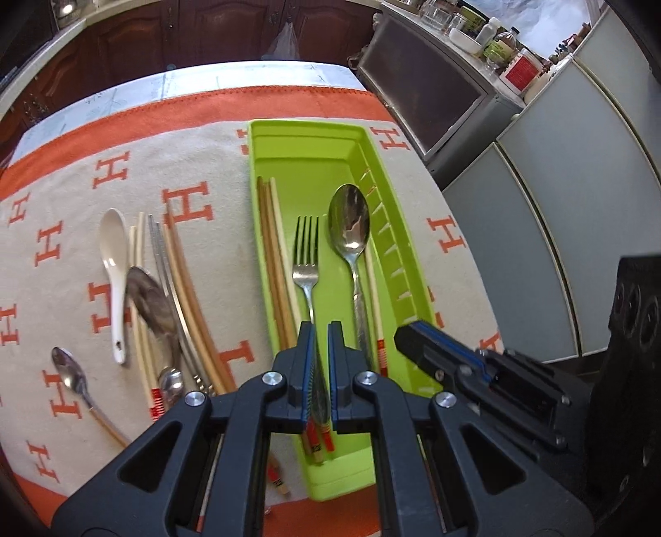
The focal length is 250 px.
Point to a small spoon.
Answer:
[68, 372]

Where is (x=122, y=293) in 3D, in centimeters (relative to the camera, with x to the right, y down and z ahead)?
(-16.0, 2.7, 15.5)

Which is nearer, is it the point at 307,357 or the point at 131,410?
the point at 307,357

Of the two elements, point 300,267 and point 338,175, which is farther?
point 338,175

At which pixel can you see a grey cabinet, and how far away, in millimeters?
(430, 87), 576 millimeters

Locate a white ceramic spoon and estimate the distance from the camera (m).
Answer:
[114, 256], 0.164 m

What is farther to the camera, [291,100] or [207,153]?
[291,100]

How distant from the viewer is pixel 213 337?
17.0cm

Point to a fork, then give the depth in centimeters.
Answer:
(307,256), 20.9 centimeters

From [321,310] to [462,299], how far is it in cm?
15.9

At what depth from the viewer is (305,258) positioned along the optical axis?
20.8 cm

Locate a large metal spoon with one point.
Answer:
(349, 219)

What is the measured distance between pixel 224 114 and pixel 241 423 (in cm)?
30.9

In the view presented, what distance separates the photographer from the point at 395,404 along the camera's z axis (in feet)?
0.214

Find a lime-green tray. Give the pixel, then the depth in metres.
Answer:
(310, 124), 0.217 metres

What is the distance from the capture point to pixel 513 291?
0.485 meters

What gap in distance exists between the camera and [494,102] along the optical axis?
419mm

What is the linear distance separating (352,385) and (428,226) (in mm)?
232

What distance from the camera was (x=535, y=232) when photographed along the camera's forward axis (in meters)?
0.415

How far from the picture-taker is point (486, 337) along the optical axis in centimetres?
23.5

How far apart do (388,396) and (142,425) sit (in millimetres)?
189

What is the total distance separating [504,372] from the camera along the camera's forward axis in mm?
103

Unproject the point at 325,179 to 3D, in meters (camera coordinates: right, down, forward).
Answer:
(0.002, -0.081, 0.249)
